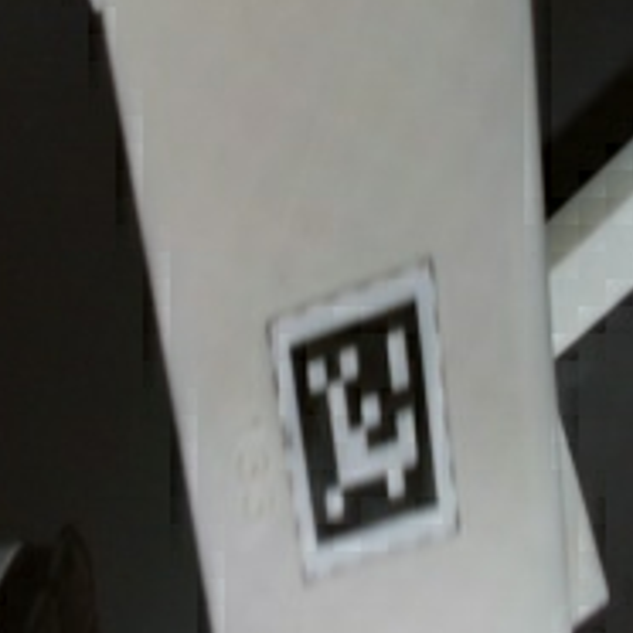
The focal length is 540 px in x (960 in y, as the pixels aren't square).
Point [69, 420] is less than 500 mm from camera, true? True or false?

True

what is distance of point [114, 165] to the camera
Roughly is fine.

249 mm

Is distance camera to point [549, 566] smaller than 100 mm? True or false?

True

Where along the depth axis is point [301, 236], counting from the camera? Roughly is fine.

78 mm

